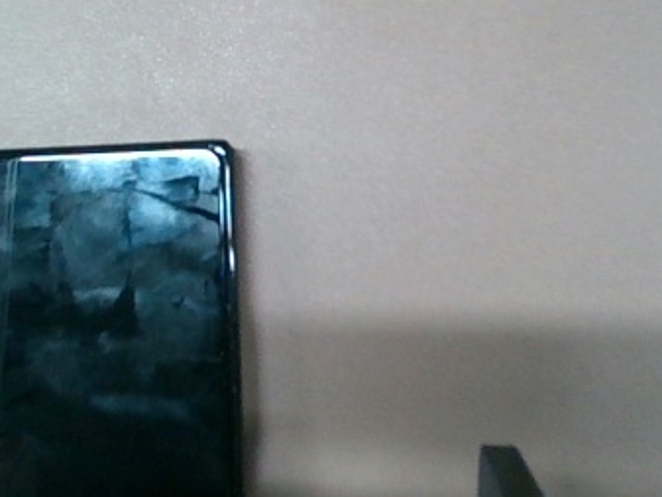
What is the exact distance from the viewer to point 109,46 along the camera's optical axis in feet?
0.688

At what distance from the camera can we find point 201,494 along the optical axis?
198 mm

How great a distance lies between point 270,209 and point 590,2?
0.344ft

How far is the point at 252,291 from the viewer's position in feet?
0.691

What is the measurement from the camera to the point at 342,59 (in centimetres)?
20.8

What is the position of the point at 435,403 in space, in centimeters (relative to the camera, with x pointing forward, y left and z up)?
(21.0, -2.8, -4.2)

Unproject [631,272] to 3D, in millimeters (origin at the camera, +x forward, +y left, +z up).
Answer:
(208, -81, -6)

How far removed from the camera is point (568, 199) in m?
0.207

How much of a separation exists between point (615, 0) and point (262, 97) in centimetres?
10.1

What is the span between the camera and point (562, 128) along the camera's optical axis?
0.207 meters

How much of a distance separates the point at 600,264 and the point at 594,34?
6.3cm

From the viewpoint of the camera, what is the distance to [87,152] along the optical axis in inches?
7.75

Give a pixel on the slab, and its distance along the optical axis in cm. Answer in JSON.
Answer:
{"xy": [105, 362], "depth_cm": 19.7}

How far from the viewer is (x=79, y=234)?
19.7cm

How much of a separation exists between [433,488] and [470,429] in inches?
0.74
